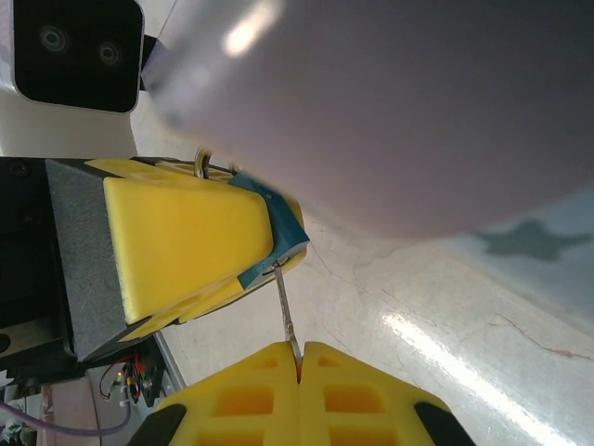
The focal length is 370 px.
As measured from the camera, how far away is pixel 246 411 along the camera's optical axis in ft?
0.237

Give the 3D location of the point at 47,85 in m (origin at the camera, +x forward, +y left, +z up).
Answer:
(0.119, 0.081, 0.046)

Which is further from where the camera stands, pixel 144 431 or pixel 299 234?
pixel 299 234

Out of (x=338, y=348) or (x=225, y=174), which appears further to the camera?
(x=338, y=348)

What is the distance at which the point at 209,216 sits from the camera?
8.5 cm

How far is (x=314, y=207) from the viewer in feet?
0.721

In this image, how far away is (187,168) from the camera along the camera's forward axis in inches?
4.68

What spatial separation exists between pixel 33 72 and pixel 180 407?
4.53 inches

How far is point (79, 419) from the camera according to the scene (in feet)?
2.283

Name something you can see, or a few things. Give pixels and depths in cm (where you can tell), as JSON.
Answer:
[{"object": "padlock", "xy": [277, 232], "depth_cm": 8.9}, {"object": "key", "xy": [286, 311]}]

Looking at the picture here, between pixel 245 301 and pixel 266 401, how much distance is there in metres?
0.213

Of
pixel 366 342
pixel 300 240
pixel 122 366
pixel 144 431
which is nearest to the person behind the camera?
pixel 144 431

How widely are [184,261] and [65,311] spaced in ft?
0.213

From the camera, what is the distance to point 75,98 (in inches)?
4.99

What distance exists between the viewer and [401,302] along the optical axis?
0.554 feet

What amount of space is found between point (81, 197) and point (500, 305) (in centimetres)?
14.3

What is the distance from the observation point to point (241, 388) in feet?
0.236

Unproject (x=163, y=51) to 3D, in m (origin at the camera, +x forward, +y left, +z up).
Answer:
(0.149, 0.053, 0.071)
